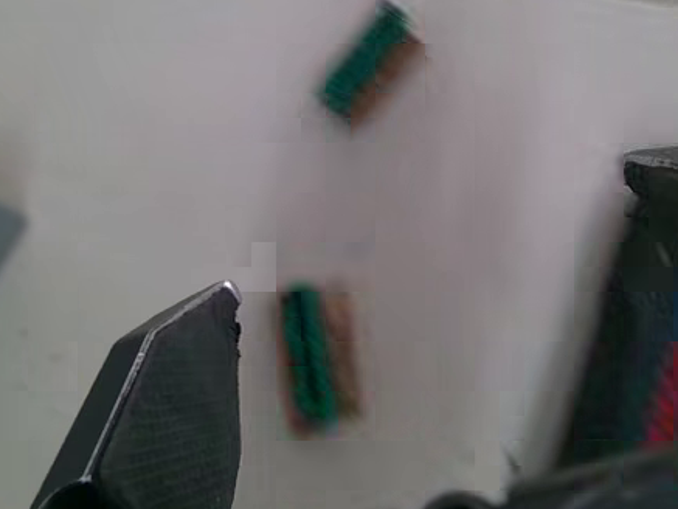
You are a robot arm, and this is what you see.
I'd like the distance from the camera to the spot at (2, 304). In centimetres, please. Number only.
22.3
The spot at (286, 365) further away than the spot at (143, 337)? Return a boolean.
True
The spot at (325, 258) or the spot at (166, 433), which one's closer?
spot at (166, 433)
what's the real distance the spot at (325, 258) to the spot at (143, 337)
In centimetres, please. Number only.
13.5
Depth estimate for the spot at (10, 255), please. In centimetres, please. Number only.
22.9
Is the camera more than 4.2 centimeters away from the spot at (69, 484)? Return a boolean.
True
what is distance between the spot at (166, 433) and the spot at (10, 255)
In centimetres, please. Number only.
18.1
